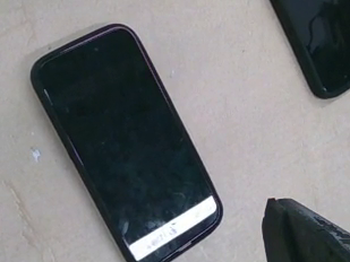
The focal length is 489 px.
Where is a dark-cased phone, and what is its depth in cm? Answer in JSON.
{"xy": [127, 145], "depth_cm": 31.0}
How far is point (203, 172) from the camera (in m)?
0.328
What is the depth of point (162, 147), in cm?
31.9
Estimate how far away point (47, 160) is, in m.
0.297
